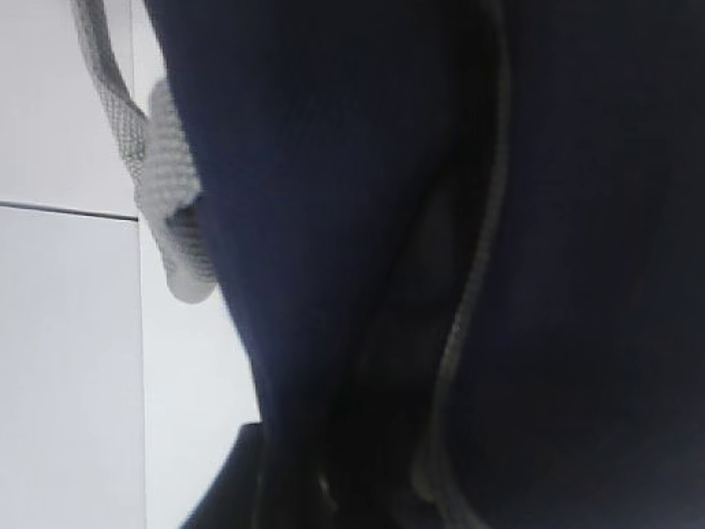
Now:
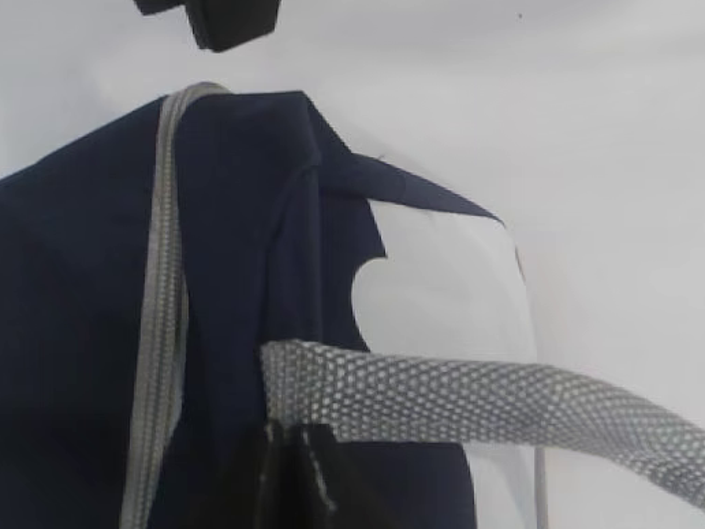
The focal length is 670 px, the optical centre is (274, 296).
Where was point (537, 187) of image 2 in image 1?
out of view
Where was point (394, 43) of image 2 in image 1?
out of view
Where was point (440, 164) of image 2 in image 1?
out of view
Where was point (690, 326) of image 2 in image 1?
out of view
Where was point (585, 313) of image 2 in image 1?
out of view
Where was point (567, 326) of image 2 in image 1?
out of view
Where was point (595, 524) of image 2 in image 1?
out of view
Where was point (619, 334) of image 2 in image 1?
out of view
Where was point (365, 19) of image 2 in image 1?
out of view
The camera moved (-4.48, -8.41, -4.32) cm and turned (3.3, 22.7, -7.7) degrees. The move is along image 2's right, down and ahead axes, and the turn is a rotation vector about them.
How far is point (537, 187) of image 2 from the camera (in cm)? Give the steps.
In image 1: out of view, so can't triangulate
Depth: about 32.2 cm
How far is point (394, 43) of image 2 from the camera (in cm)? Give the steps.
In image 1: out of view, so can't triangulate
Depth: about 36.3 cm
